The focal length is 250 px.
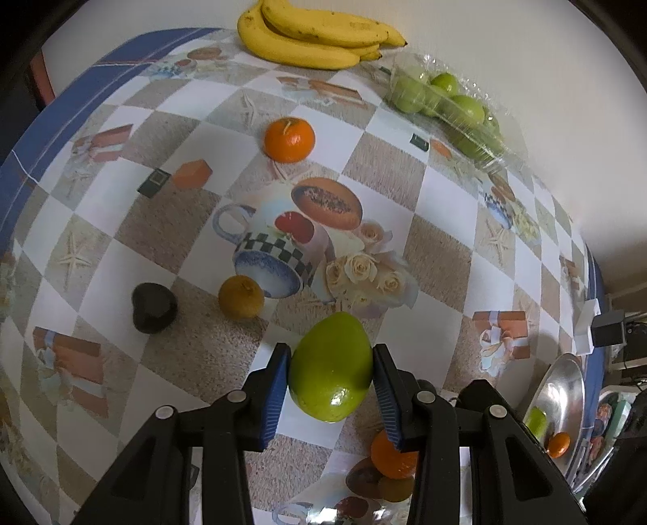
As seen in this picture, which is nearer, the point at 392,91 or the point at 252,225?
the point at 252,225

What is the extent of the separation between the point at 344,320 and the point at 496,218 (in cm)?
21.8

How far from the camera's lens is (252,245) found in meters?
0.151

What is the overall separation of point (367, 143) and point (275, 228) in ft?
0.394

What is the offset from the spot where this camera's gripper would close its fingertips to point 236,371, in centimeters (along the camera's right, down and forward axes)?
(-5.3, 1.6, 0.1)

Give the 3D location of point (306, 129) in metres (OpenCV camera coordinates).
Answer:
(-0.015, -0.108, 0.148)

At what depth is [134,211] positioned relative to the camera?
5.29 inches

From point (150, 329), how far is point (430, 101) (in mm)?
320

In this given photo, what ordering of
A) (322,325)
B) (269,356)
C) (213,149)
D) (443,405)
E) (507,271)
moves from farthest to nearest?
(507,271)
(213,149)
(269,356)
(322,325)
(443,405)

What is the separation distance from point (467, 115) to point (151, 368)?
0.356 meters

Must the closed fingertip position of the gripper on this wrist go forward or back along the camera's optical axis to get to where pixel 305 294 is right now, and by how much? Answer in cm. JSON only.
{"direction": "forward", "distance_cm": 2.2}

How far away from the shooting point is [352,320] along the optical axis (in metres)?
0.120

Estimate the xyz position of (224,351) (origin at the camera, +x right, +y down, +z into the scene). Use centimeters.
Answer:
(-6.0, 4.0, 13.3)

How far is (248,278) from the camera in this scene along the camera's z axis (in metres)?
0.129

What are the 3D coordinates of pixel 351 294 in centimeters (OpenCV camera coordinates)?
(1.5, 0.7, 15.9)

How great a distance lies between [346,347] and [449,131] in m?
0.280

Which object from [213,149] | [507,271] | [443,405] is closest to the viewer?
[443,405]

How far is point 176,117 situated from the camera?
15.8cm

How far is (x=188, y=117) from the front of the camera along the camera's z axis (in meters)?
0.161

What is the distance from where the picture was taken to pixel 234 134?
167 mm

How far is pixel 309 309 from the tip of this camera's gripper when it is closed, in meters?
0.030

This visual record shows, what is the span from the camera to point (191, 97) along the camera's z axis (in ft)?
0.544

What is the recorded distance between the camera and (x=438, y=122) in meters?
0.235

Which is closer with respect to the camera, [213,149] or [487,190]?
[213,149]

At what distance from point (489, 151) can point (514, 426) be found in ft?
0.930

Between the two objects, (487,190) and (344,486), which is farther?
(487,190)

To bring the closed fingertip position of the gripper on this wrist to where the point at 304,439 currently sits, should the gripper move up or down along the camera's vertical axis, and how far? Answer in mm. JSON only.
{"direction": "down", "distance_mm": 61}
